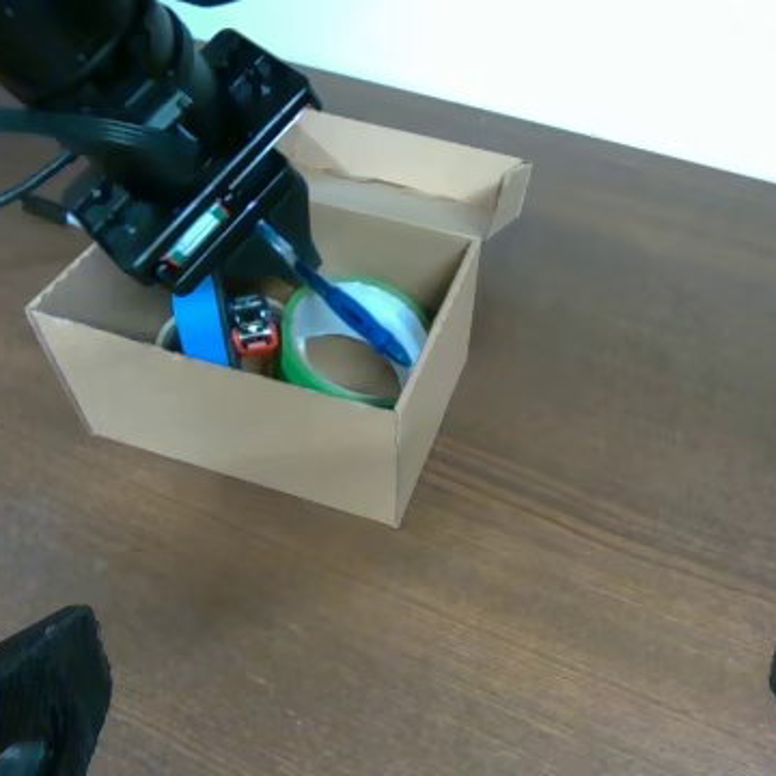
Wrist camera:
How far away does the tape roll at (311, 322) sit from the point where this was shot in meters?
0.399 m.
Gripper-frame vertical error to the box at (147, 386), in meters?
Down 0.075 m.
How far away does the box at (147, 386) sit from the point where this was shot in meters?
0.350 m.
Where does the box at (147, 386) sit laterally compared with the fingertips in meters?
Left 0.152 m.
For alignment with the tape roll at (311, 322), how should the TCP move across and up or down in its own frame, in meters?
Left 0.079 m; down 0.062 m.
